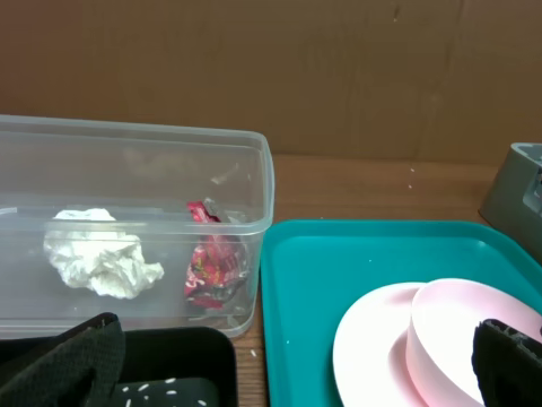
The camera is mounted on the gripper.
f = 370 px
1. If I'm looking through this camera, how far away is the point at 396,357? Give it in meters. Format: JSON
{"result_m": 0.275}
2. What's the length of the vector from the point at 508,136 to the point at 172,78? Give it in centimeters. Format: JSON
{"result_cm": 58.3}
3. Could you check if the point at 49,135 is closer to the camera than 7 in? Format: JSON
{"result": false}
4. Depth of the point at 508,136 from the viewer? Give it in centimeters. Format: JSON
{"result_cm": 62.7}
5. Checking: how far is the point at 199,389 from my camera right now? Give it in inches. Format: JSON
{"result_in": 9.9}
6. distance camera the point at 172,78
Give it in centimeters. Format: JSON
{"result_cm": 56.0}
